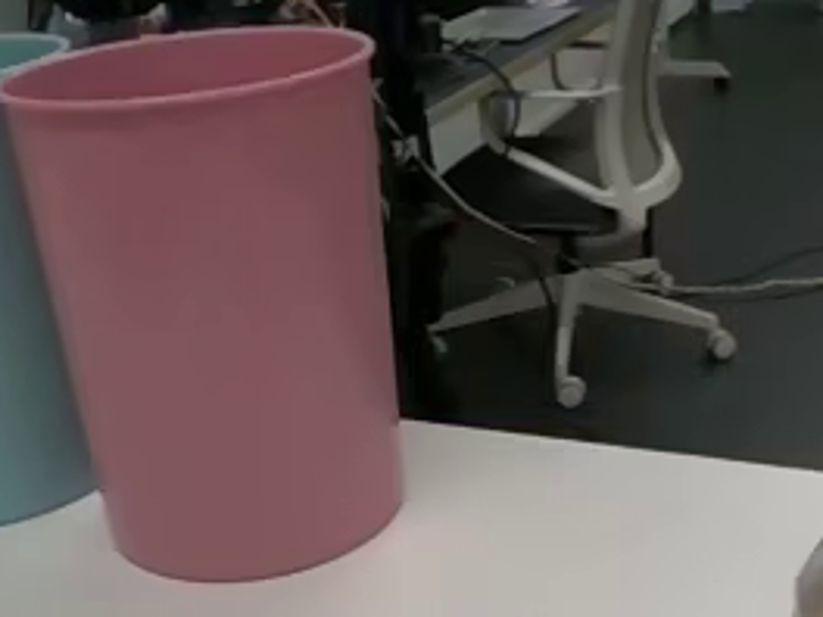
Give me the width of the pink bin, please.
The estimated width of the pink bin is 14.3 cm.
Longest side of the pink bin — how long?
The maximum extent of the pink bin is roughly 26.4 cm.
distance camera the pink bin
The camera sees the pink bin at a depth of 49.0 cm.
